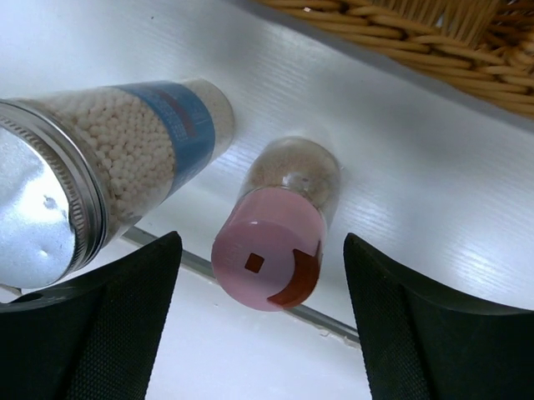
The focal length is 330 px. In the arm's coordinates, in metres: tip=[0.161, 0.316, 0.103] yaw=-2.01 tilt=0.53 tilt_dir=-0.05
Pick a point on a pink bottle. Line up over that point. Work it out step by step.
Pink bottle: at (268, 246)
Spot straight below the gripper: (261, 239)
Error right in the image ≈ 0.006 m
Error up in the image ≈ 0.005 m (measured in the arm's xy plane; from this camera angle, the point appears below the landing spot)
Image right, in the arm's axes = (cos(yaw), sin(yaw)) = (cos(-2.01), sin(-2.01)) = (-0.425, -0.905)
Image up, in the arm's axes = (-sin(yaw), cos(yaw)) = (0.905, -0.425)
Move = error right × image right + error up × image up = 0.006 × (-0.425, -0.905) + 0.005 × (0.905, -0.425) = (0.002, -0.008) m
Goal = tip + move = (0.161, 0.316) + (0.002, -0.008) = (0.163, 0.308) m
Length of the move = √(0.002² + (-0.008)²) = 0.008 m
Lined up to begin with (within 0.02 m)? 0.008 < 0.02, so yes
